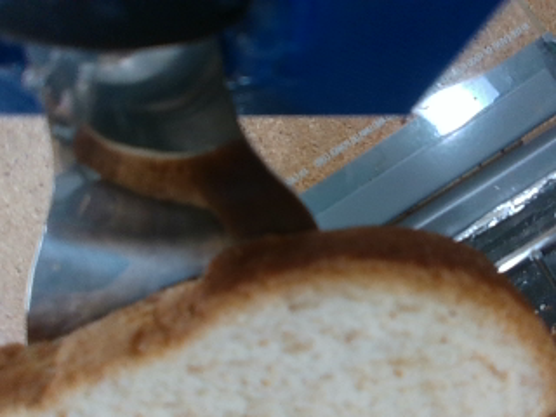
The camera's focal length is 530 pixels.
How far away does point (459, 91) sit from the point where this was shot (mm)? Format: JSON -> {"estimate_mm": 168}
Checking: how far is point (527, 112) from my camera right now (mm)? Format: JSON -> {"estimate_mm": 168}
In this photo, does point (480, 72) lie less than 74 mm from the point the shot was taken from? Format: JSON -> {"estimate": false}
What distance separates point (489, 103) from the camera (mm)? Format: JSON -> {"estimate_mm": 168}
